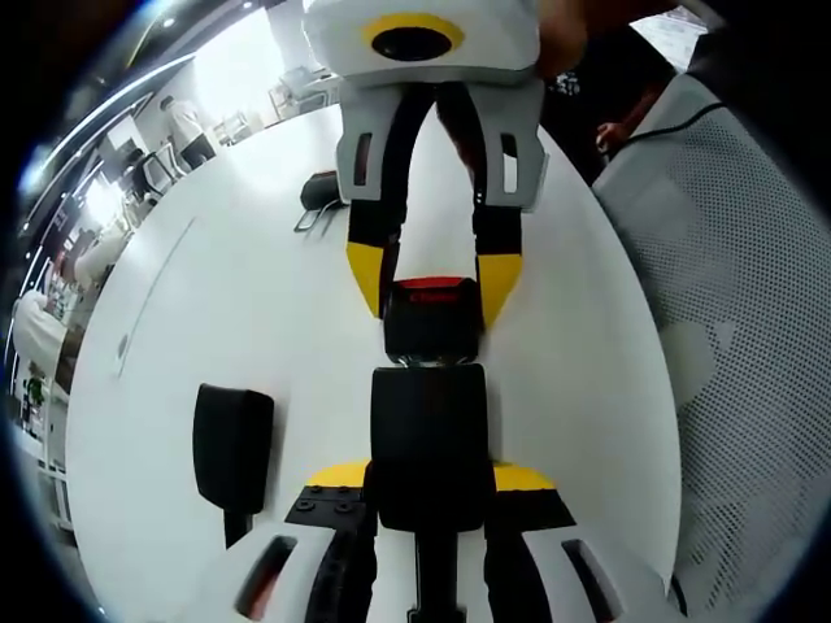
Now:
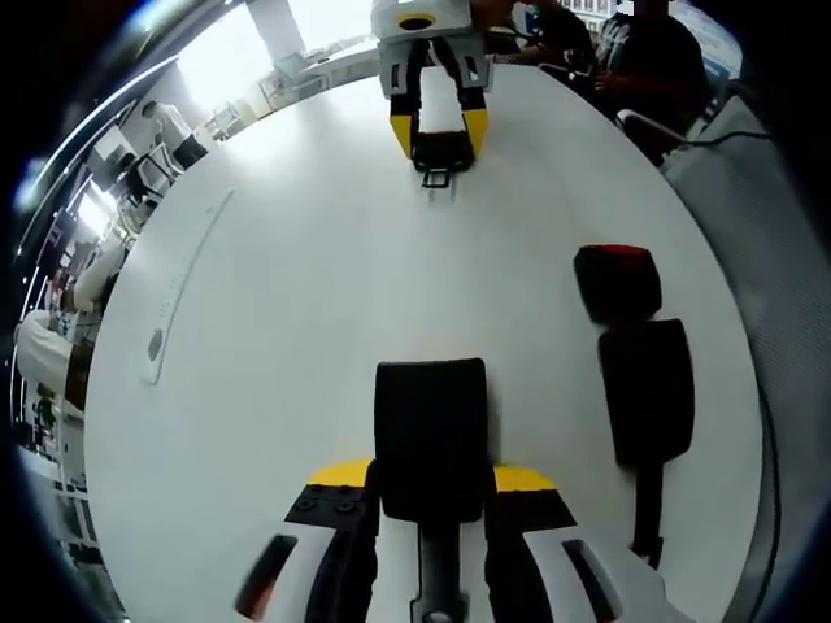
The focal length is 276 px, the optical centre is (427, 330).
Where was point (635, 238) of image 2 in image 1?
hidden
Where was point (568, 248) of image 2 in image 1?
hidden
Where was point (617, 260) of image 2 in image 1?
[417, 302]
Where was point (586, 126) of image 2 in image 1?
hidden
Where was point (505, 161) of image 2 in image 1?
hidden
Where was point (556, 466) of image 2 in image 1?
hidden
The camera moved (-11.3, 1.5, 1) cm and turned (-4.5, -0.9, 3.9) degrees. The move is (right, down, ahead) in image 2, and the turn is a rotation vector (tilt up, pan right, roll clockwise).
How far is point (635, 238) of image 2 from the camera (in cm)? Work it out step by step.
Same point in image 1: hidden, so can't triangulate
Depth ≈ 16.4 cm
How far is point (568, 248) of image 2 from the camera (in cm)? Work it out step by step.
Same point in image 1: hidden, so can't triangulate
Depth ≈ 16.7 cm
